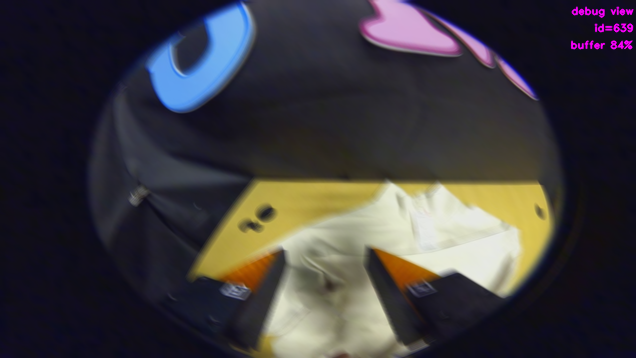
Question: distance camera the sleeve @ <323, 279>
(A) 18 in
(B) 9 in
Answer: B

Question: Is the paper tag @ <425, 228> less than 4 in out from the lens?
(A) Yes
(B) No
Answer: B

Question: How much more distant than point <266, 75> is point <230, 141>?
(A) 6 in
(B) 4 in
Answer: A

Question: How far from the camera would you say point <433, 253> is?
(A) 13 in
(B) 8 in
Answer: B

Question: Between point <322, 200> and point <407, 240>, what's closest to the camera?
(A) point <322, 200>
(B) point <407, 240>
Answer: B

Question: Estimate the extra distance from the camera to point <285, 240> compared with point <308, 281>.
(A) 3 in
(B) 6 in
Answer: A

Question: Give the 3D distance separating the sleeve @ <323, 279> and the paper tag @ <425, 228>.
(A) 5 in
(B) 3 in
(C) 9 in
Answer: C

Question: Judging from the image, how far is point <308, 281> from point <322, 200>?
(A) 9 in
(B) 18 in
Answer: A

